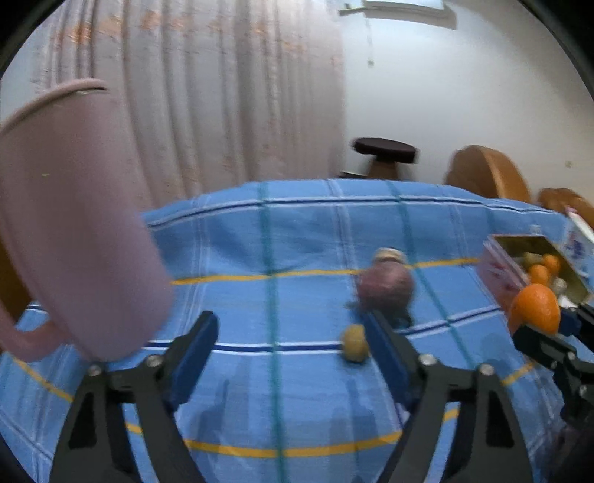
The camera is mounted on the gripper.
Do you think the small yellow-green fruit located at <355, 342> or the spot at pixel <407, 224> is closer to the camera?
small yellow-green fruit located at <355, 342>

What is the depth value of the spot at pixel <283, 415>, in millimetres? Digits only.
118

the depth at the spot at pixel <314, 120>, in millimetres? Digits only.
1636

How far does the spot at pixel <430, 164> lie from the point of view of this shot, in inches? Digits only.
76

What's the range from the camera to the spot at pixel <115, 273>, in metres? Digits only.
0.13

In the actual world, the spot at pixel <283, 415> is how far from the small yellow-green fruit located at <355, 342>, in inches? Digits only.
3

